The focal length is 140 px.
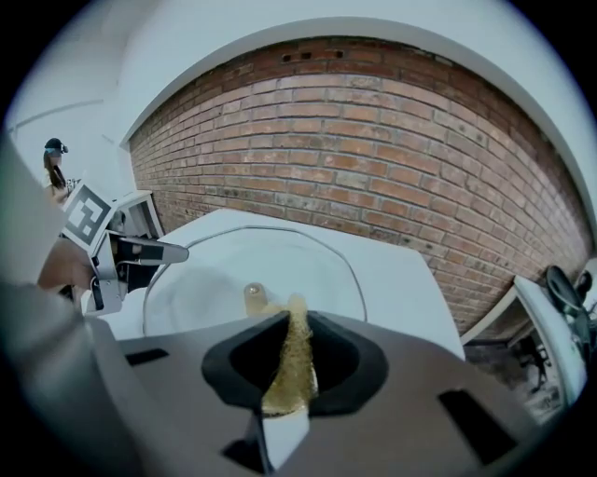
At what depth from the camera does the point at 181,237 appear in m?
0.37

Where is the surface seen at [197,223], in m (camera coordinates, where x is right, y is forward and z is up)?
(-0.373, 0.444, 0.066)

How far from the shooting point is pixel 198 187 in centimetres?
73.1

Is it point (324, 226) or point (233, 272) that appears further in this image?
point (324, 226)

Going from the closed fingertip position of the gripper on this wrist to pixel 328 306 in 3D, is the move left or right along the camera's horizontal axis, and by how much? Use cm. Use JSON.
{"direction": "right", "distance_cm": 5.7}

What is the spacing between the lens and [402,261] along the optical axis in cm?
34.3

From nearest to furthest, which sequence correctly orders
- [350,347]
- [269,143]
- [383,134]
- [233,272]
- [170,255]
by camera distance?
[350,347]
[170,255]
[233,272]
[383,134]
[269,143]

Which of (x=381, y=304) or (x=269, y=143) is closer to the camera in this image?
(x=381, y=304)

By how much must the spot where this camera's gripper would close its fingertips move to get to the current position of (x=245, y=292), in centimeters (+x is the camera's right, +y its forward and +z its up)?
(-7.5, 9.2, -2.4)

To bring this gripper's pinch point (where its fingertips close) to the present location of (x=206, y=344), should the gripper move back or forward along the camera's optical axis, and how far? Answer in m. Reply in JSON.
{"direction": "back", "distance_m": 0.056}

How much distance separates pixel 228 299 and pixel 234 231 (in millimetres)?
249

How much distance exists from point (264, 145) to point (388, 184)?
1.625ft

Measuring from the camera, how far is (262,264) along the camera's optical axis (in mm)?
308

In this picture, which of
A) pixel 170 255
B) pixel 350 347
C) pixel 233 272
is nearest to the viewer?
pixel 350 347

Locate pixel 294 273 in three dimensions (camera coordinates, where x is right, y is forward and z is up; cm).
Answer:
(-1.2, 29.0, -6.8)

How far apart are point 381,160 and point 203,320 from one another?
2.033 feet

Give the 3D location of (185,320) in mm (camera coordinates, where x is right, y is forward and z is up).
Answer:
(-188, 174, -130)

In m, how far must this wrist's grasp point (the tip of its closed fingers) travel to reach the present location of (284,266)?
0.20

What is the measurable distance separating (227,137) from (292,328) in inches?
30.36

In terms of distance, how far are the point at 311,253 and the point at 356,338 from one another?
289 mm

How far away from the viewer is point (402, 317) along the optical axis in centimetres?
20.5

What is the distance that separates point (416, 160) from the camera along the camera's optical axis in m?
0.35

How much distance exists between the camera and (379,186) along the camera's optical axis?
0.44m

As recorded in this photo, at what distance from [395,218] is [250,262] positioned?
51.0 centimetres

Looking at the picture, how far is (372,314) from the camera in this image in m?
0.21

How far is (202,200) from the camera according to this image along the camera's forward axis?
765 millimetres

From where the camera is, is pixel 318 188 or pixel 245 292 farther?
pixel 318 188
